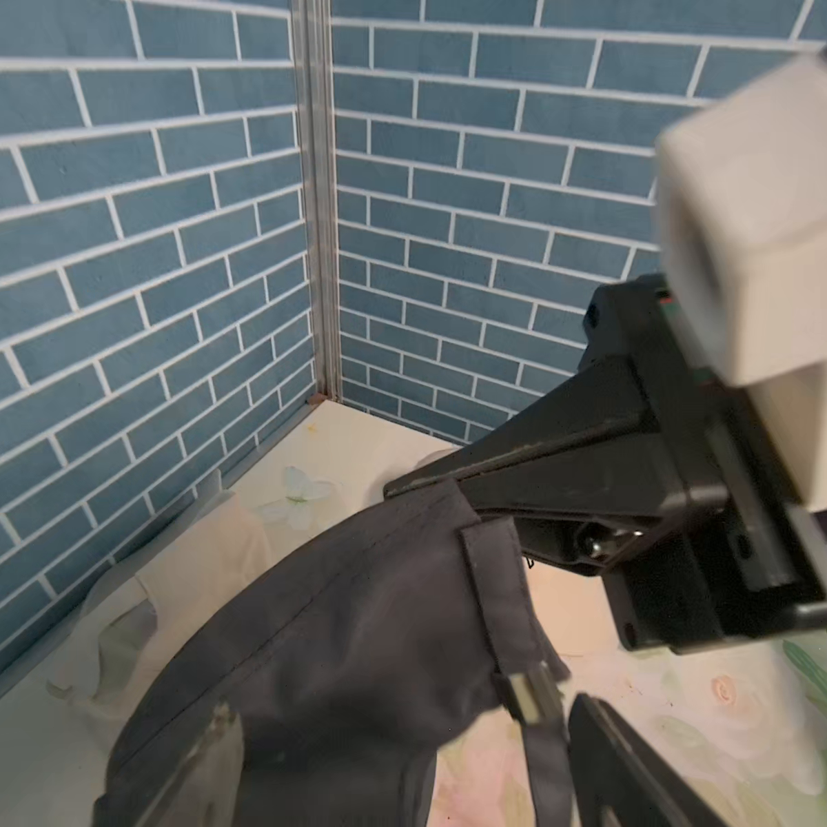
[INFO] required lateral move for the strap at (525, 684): Right.
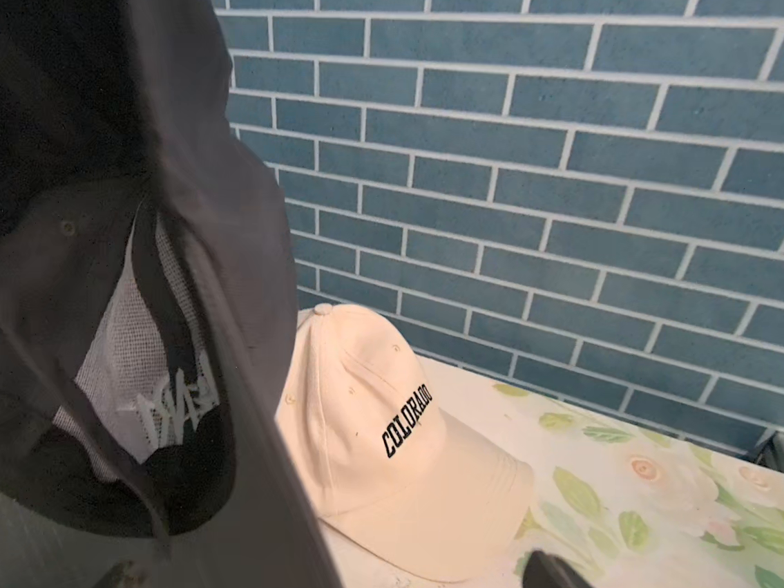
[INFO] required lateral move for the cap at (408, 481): Right.
